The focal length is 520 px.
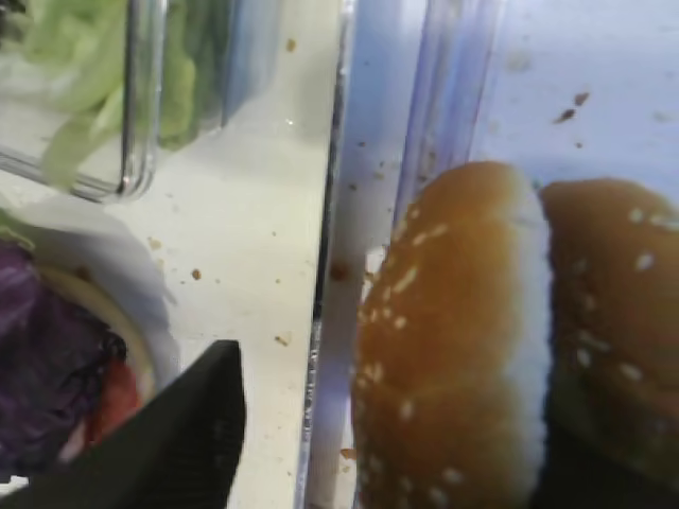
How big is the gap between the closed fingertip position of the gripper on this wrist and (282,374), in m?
0.074

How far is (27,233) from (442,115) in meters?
0.160

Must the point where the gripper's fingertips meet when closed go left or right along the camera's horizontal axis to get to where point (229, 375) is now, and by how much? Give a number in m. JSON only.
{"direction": "left", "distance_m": 0.023}

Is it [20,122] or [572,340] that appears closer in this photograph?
[572,340]

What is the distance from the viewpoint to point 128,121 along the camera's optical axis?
0.353 feet

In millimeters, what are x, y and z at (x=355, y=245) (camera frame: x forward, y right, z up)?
(164, 4, -2)

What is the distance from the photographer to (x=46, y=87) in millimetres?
129

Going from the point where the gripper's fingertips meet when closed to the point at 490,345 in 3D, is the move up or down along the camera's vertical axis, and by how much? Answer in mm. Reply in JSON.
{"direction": "up", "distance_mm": 19}

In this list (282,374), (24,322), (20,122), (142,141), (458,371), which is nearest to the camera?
(458,371)

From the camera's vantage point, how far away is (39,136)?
0.132 meters

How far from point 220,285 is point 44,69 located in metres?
0.085

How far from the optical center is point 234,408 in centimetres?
10.9

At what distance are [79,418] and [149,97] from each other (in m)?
0.120

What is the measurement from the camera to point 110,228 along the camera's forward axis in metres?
0.186

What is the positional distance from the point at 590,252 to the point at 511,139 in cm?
6.4

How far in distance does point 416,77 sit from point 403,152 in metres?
0.021

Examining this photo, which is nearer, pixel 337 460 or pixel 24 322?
pixel 24 322

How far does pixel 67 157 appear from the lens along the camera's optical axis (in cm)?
12.5

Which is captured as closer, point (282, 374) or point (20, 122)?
point (20, 122)

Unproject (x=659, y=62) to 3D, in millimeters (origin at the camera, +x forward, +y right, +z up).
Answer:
(124, 75, 42)

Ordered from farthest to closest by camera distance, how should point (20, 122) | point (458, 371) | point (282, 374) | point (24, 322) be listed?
point (282, 374) → point (24, 322) → point (20, 122) → point (458, 371)

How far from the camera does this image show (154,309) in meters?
0.194

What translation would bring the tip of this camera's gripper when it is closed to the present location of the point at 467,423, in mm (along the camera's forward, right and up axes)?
(-49, 17, 8)

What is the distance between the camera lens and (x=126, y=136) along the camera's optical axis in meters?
0.109

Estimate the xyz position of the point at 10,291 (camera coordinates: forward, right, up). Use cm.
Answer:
(16.3, -10.3, -1.6)

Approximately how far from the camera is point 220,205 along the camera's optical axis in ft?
0.557
